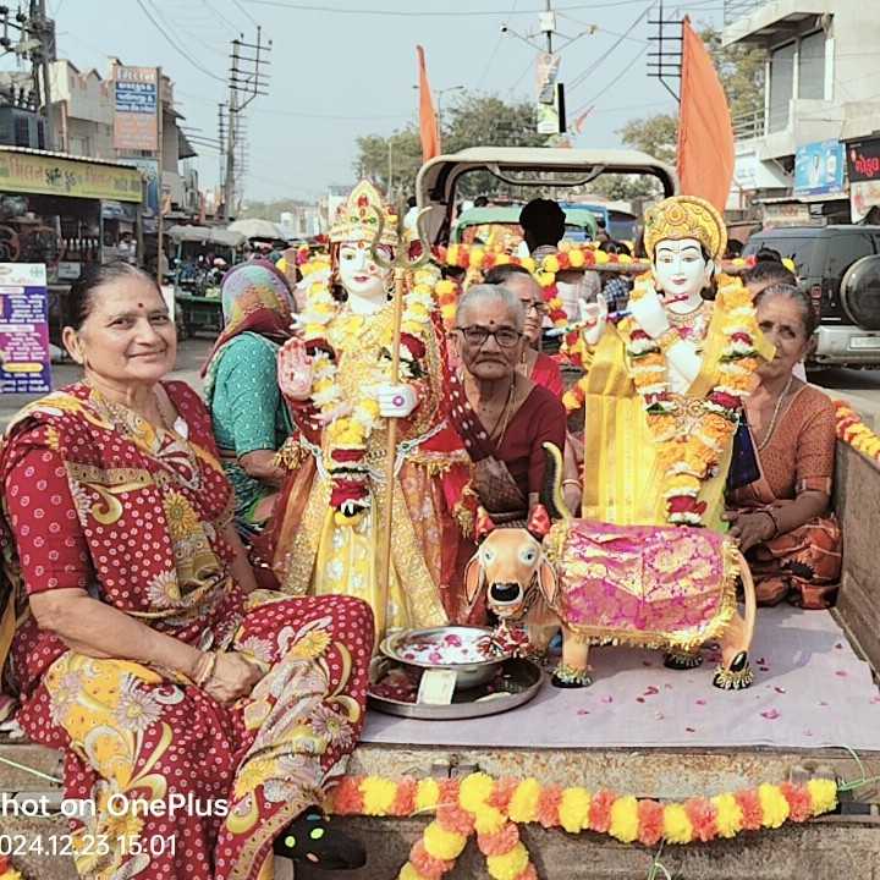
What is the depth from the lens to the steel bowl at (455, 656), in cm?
318.6
